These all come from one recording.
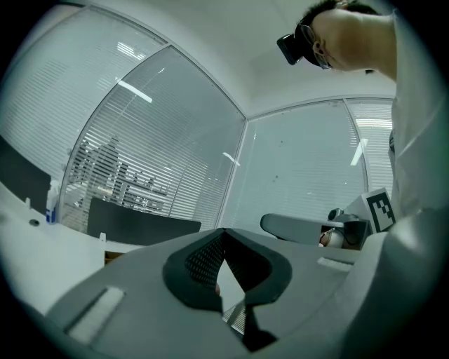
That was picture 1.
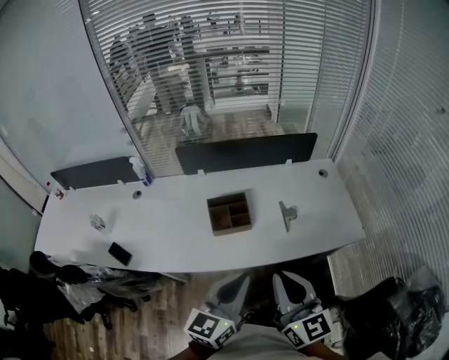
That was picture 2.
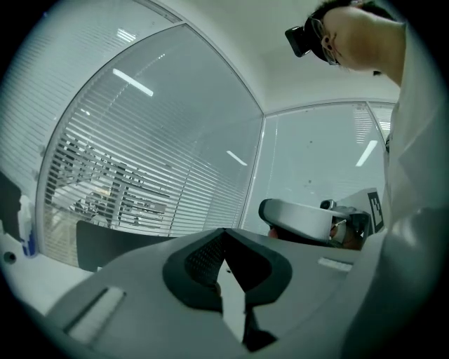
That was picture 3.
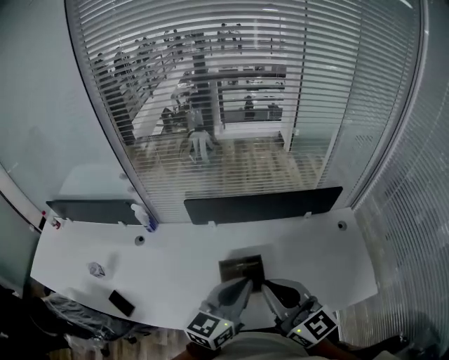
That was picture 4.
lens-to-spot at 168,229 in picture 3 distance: 45.9 cm
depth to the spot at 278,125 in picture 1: 94.3 cm
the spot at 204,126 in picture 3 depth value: 56.7 cm
